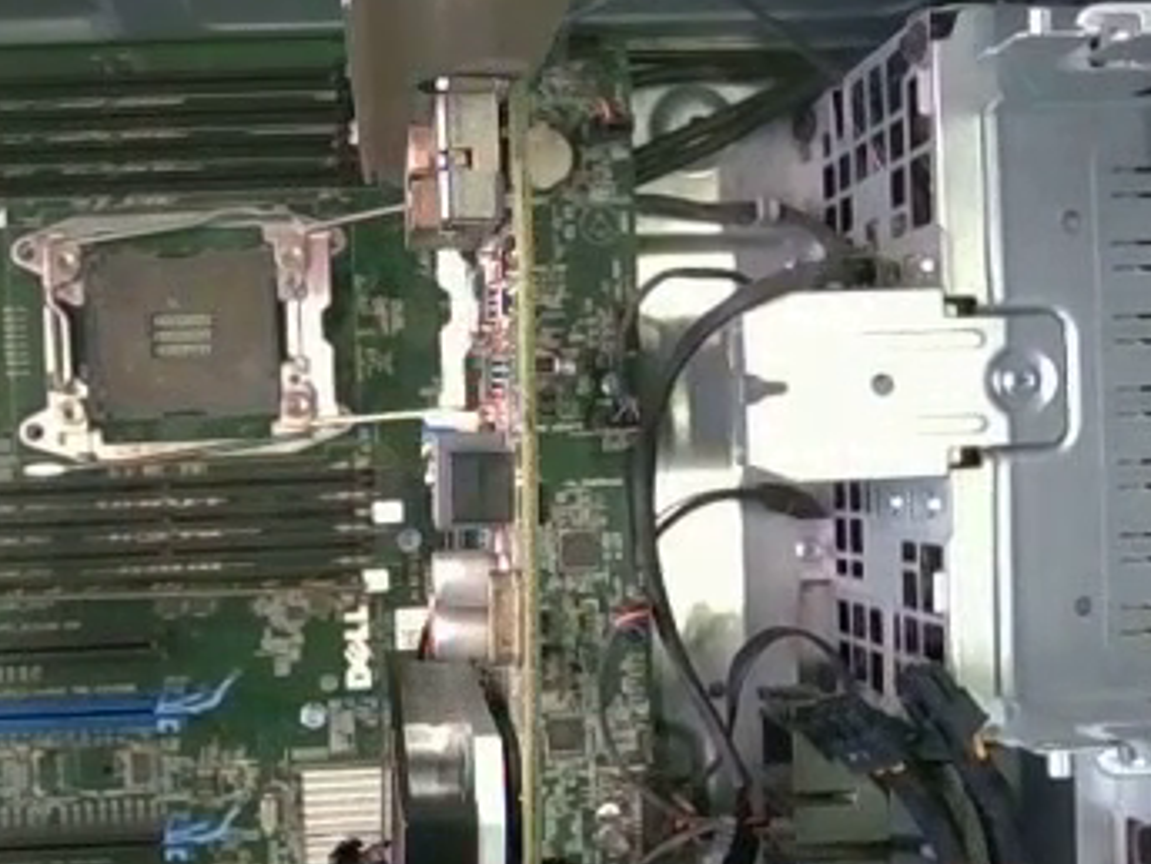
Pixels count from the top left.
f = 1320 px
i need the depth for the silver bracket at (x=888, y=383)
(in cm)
about 33.8 cm
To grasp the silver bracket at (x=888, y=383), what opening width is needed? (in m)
about 0.048 m
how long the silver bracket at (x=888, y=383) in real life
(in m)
about 0.079 m
